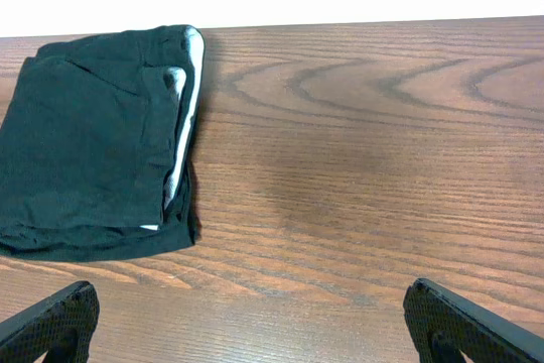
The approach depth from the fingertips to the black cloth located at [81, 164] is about 0.26 meters.
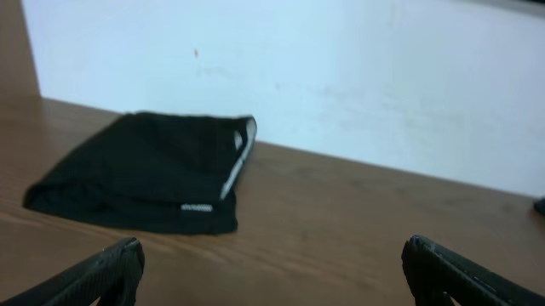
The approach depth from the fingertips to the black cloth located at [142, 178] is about 0.24 meters.
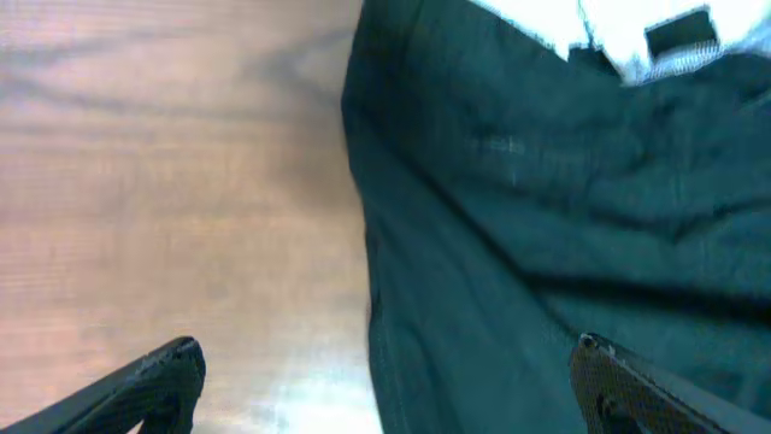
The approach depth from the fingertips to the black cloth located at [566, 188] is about 0.20 meters.
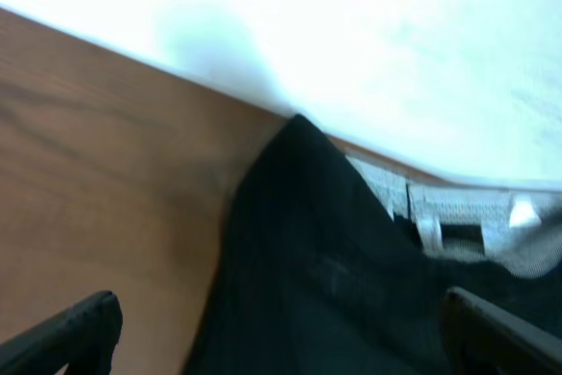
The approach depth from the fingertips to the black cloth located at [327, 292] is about 0.17 meters.
